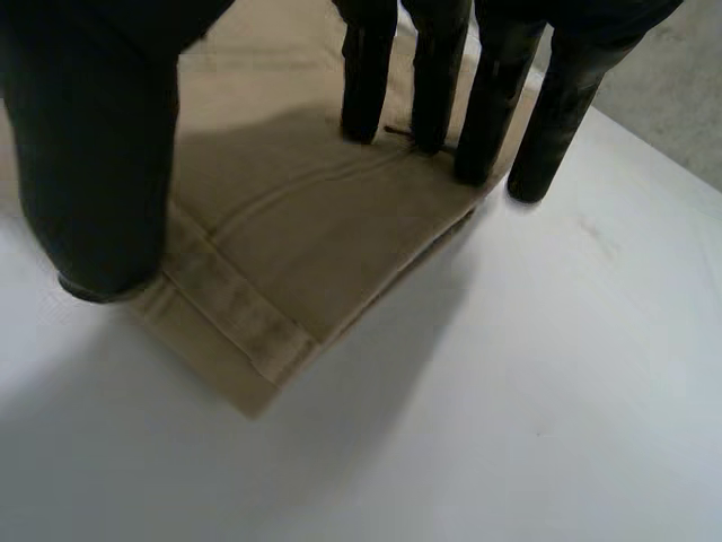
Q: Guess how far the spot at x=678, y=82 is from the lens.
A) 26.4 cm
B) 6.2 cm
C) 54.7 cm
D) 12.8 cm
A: C
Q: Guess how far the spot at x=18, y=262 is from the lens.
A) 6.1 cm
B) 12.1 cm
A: B
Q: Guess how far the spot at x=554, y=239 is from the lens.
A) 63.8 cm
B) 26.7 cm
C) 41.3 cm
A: B
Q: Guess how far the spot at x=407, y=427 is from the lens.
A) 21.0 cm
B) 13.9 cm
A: B
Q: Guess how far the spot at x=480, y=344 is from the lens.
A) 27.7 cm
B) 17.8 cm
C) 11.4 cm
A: B
